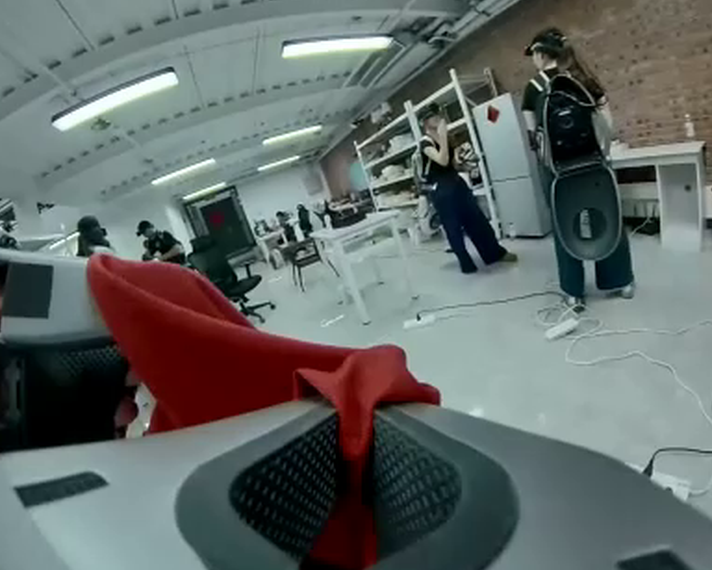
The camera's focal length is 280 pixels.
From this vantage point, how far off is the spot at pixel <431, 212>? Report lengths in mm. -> 2437
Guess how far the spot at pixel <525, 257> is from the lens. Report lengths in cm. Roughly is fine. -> 225
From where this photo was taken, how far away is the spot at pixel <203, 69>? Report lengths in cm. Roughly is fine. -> 222
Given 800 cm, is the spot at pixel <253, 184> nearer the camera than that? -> yes
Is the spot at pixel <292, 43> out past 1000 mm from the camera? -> yes
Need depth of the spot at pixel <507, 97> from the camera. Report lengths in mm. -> 2038
